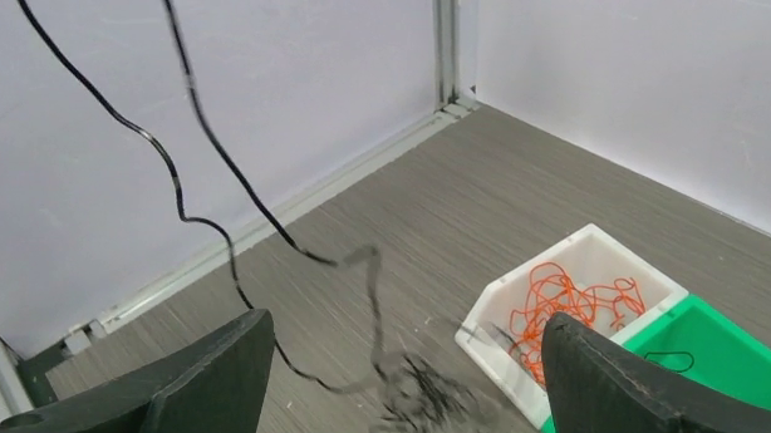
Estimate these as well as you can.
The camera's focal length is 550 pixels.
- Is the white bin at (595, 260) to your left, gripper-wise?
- No
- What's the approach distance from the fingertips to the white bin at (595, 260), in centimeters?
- 27 cm or so.
